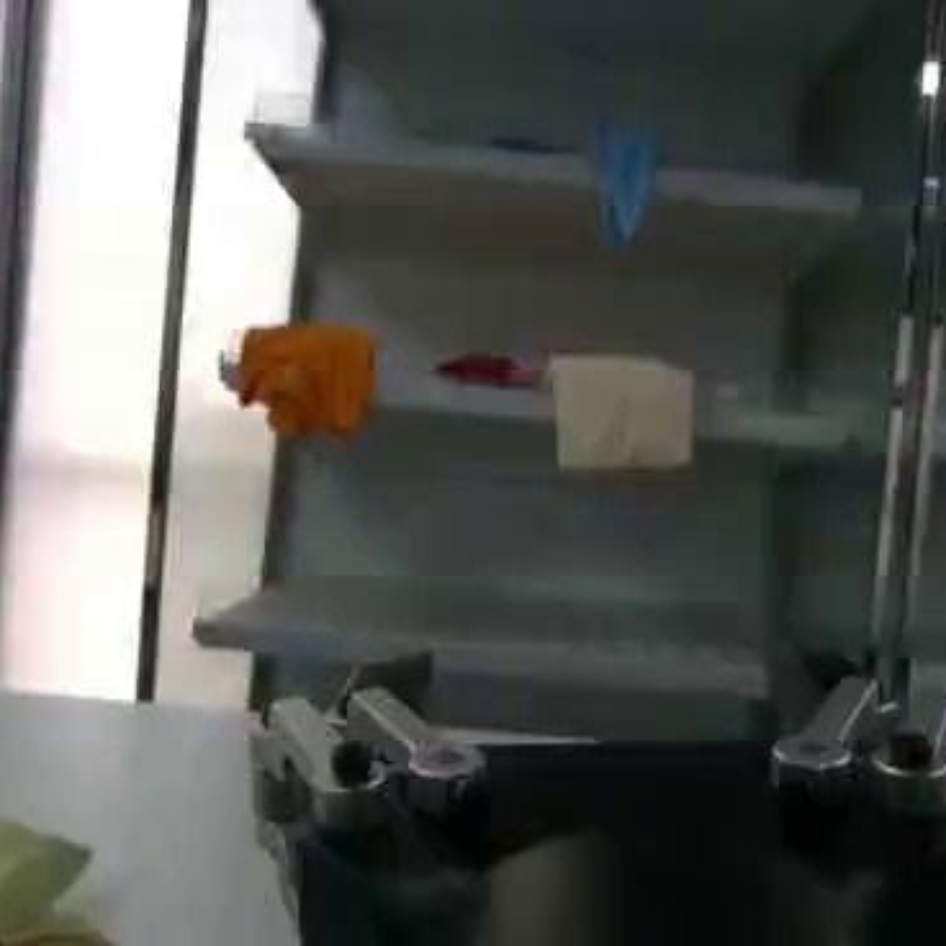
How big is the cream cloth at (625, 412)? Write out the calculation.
Real span ≈ 19.0 cm
Edges: (556, 412), (692, 412)
Span in the image = 692 - 556 = 136 px
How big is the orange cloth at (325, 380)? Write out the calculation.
Real span ≈ 18.8 cm
Edges: (237, 380), (374, 380)
Span in the image = 374 - 237 = 137 px
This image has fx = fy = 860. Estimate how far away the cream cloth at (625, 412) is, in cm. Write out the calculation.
Distance = focal length · real span / span in the image = 860 · 19.0 / 136 = 120.1 cm
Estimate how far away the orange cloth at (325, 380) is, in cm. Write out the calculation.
Distance = focal length · real span / span in the image = 860 · 18.8 / 137 = 118.0 cm
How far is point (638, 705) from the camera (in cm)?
154.2
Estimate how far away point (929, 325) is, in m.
1.088
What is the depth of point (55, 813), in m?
0.468
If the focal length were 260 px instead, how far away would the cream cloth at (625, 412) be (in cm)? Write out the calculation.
Distance = focal length · real span / span in the image = 260 · 19.0 / 136 = 36.3 cm
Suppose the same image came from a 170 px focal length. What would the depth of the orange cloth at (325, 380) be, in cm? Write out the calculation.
Distance = focal length · real span / span in the image = 170 · 18.8 / 137 = 23.3 cm
